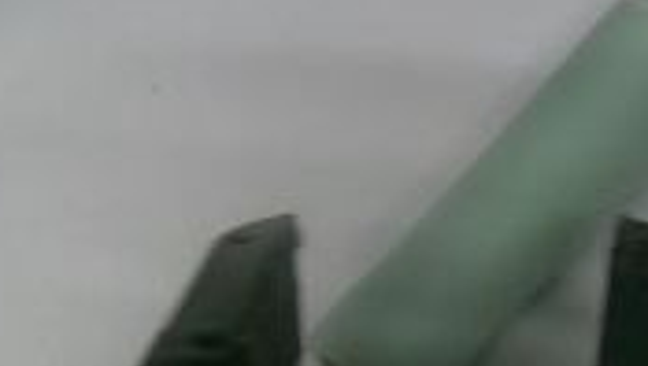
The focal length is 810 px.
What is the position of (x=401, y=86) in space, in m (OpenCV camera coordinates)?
(0.016, -0.020, 0.167)

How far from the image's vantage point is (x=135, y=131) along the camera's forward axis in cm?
17.8

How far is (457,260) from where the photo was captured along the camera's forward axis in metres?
0.118

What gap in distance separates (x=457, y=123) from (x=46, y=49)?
9.9 cm

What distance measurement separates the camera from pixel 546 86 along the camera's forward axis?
0.460ft

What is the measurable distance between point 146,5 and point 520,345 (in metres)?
0.117

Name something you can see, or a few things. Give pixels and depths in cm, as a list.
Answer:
- pale green handle (590, 153): 12.2 cm

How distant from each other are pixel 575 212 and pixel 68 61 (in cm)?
12.4

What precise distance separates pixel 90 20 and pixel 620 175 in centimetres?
12.9

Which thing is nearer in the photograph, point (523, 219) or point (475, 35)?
point (523, 219)

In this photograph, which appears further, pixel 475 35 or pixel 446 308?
pixel 475 35

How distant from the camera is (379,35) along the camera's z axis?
0.175 m

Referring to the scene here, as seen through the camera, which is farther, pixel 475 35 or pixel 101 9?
pixel 101 9

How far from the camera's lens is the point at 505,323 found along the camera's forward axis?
0.126m

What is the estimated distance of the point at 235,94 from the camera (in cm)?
17.6

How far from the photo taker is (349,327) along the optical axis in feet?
0.394

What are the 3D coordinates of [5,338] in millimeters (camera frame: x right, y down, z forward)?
(-63, 31, 161)

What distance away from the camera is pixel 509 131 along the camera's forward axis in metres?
0.135
